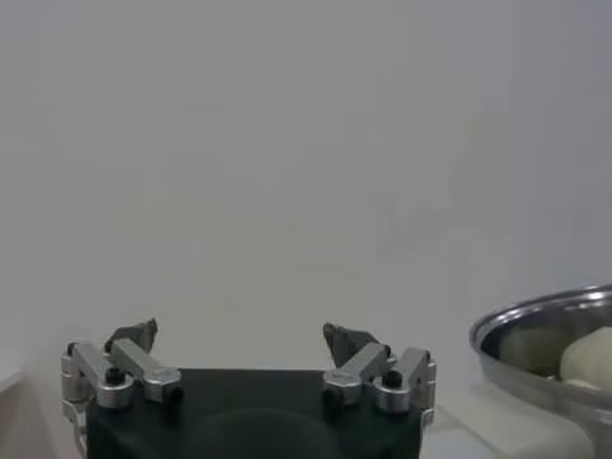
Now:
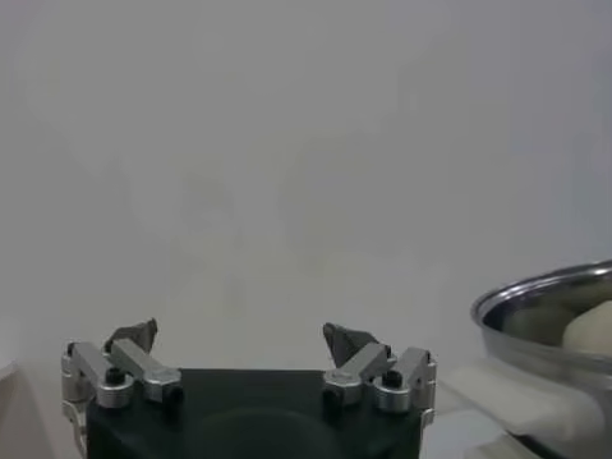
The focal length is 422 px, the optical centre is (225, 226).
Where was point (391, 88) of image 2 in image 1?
[395, 107]
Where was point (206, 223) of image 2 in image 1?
[211, 236]
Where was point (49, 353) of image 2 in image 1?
[52, 357]
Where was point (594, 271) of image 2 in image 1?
[591, 296]
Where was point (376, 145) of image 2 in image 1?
[380, 162]
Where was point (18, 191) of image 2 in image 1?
[28, 202]
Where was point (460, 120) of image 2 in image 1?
[463, 139]
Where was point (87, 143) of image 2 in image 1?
[96, 157]
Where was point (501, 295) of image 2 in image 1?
[499, 319]
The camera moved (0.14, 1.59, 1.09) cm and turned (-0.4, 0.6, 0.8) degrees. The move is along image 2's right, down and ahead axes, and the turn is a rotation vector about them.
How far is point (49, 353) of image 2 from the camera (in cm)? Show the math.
Match in image 1: (52, 357)
Lens distortion: small
With the camera's turn undone = (52, 357) rotated by (0.4, -0.6, -0.8) degrees = (49, 357)
Disparity in y = 357 - 353 = 4 px, too small to triangulate
Depth by eye ≈ 65.5 cm
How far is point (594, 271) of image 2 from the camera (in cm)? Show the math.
Match in image 1: (591, 296)
Lens distortion: small
With the camera's turn undone = (591, 296) rotated by (0.4, -0.6, -0.8) degrees = (584, 287)
Disparity in y = 287 - 271 = 16 px
Pixels from centre = 287 - 226 = 61 px
Depth = (focal length × move down - pixels from centre × move ahead) / disparity = (422 × 1.59 - 61 × 1.09) / 16 = (670.98 - 66.49) / 16 = 604.49 / 16 = 37.8 cm
